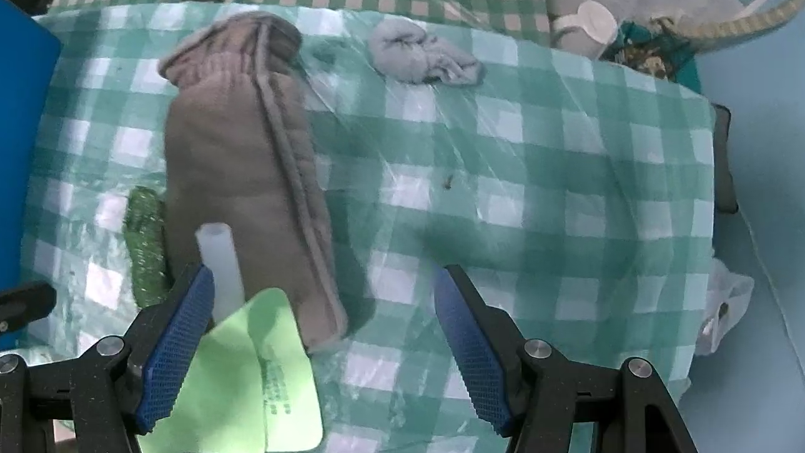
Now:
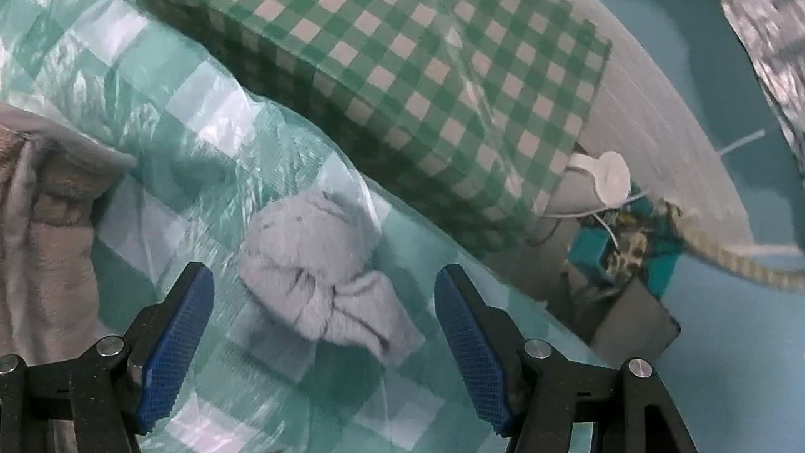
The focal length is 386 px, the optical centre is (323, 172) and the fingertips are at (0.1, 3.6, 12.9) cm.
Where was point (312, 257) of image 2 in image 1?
[404, 29]
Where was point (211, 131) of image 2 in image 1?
[324, 29]
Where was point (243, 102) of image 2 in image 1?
[331, 12]
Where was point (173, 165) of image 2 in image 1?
[313, 53]
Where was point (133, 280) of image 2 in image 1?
[318, 118]
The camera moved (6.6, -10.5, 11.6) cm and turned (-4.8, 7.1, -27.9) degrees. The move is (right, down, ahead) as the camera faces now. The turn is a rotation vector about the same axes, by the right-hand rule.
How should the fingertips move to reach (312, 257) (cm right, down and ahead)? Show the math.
Same point in image 1: (404, 29)
Lens distortion: small
Corrected for the turn = (404, 29) rotated by (4.8, -7.1, 27.9) degrees = (423, 41)
Shift in y = 41 − 257 = -216 px
Pixels from centre = 41 − 172 = -131 px
Depth = (focal length × move down − pixels from centre × move ahead) / shift = (386 × (-10.5) − (-131) × 11.6) / (-216) = (-4053 − (-1519.6)) / (-216) = -2533.4 / (-216) = 11.7 cm
Right of the camera = (x − centre x) × depth / focal length = (312 − 323) × 11.7 / 386 = -0.3 cm
Down from the camera = (y − centre y) × depth / focal length = (257 − 172) × 11.7 / 386 = 2.6 cm
Offset = (right, down, depth) − fingertips = (-0.3, 2.6, 11.7) − (0.1, 3.6, 12.9) = (-0.4, -1.0, -1.2) cm
Would closing now pinch that exact spot? maybe
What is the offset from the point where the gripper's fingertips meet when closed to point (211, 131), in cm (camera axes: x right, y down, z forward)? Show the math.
Same point in image 1: (324, 29)
Lens distortion: small
Corrected for the turn = (324, 29) rotated by (4.8, -7.1, 27.9) degrees = (354, -1)
Shift in x = 354 − 211 = 143 px
Pixels from centre = 354 − 323 = 31 px
Depth = (focal length × move right − pixels from centre × move ahead) / shift = (386 × 6.6 − 31 × 11.6) / 143 = (2547.6 − 359.6) / 143 = 2188 / 143 = 15.3 cm
Right of the camera ≈ -4.6 cm
Down from the camera ≈ -1.7 cm
Offset = (right, down, depth) − fingertips = (-4.6, -1.7, 15.3) − (0.1, 3.6, 12.9) = (-4.7, -5.3, 2.4) cm
Would closing now pinch that exact spot? no
